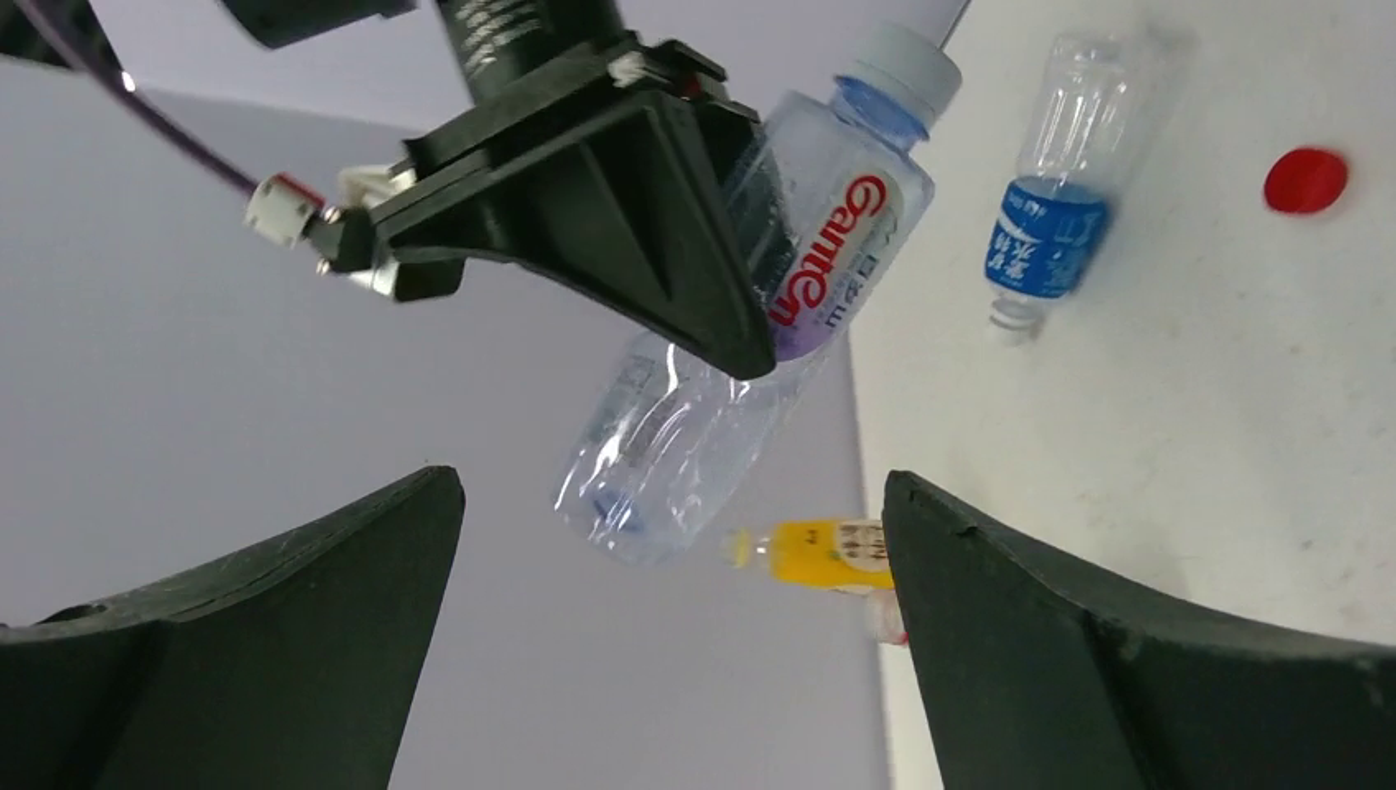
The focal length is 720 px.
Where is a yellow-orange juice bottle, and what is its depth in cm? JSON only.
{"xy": [827, 552], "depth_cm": 54.9}
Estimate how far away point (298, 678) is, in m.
0.089
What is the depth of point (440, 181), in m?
0.205
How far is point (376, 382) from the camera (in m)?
0.770
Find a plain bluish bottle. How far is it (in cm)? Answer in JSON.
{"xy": [1092, 127], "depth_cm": 44.8}
